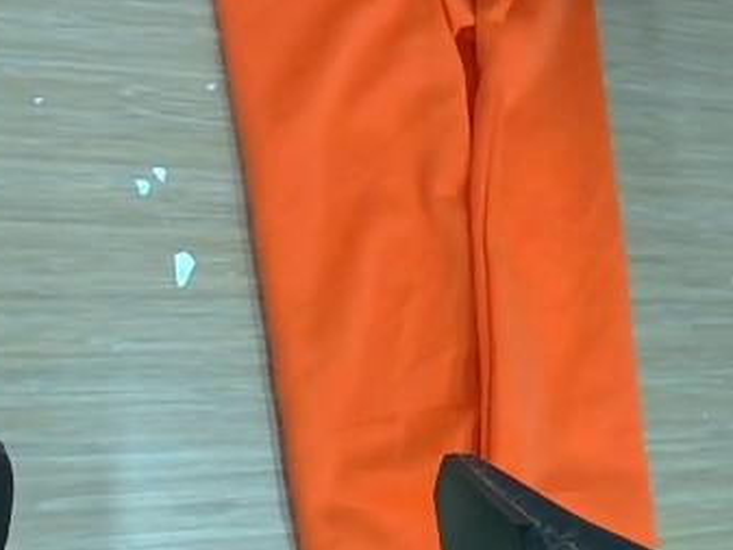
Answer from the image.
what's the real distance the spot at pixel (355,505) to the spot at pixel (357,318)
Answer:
roughly 3.4 in
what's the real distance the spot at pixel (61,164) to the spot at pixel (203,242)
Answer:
roughly 2.8 in
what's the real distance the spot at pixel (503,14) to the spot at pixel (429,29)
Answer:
roughly 1.6 in
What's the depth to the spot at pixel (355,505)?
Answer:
roughly 15.3 in
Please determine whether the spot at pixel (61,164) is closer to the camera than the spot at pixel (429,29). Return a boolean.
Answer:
true
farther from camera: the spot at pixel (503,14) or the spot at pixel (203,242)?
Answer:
the spot at pixel (503,14)
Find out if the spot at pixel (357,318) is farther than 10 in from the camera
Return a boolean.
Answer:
true
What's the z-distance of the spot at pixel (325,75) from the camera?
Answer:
roughly 16.8 in
